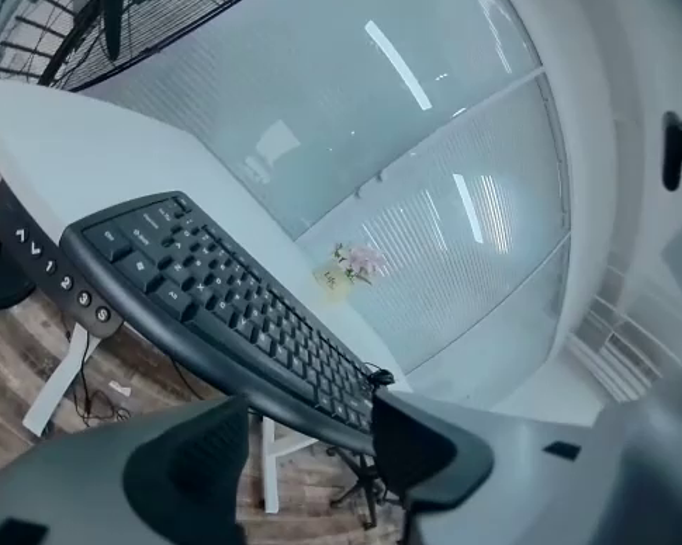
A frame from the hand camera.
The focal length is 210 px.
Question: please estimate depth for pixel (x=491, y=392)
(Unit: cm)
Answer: 199.5 centimeters

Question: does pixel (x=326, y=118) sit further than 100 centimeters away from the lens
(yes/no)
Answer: no

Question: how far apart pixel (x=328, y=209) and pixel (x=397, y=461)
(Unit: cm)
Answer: 69.8 centimeters

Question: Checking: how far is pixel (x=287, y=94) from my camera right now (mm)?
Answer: 515 millimeters

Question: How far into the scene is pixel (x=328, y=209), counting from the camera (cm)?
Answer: 69.8 centimeters

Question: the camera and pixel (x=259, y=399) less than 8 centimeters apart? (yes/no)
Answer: no

